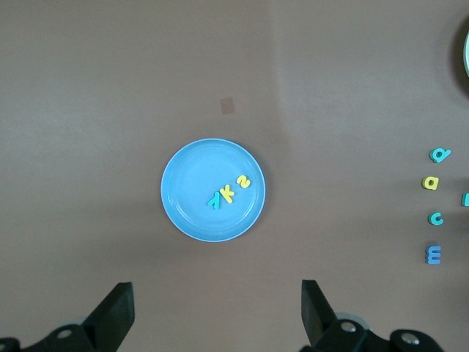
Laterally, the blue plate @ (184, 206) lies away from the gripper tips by 9.3 centimetres left.
